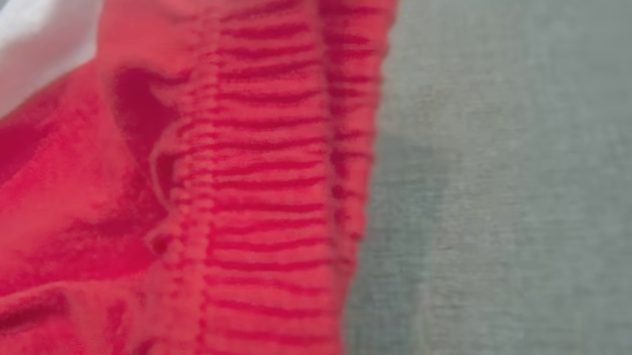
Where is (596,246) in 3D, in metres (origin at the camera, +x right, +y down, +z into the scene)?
(0.061, 0.015, 0.116)

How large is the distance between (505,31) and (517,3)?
15 millimetres

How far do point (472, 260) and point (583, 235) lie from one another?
0.079 feet

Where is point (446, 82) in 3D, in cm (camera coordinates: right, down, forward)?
(3.9, -2.9, 15.1)

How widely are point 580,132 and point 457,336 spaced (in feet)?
0.208

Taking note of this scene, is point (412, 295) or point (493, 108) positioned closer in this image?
point (412, 295)

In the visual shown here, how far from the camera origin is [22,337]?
0.384ft

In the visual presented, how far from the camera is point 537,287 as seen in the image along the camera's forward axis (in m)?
0.113

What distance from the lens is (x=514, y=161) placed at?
13.1 cm

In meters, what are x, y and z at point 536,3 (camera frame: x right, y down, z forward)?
(0.070, -0.057, 0.164)

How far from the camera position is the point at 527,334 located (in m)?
0.108

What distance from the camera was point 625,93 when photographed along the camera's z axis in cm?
13.8

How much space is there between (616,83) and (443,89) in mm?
43

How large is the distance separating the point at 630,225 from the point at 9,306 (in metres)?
0.158

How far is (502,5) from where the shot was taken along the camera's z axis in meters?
0.167

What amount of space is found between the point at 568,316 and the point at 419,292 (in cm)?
2.9

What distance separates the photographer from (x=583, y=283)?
0.112 metres

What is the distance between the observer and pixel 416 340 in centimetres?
11.1

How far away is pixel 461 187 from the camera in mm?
129
